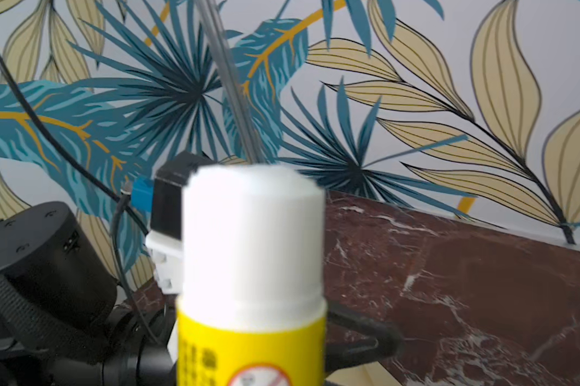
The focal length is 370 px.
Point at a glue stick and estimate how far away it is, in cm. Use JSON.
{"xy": [249, 305], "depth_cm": 4.8}
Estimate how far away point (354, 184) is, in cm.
82.3
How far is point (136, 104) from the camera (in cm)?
78.0
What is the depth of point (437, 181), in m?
0.68
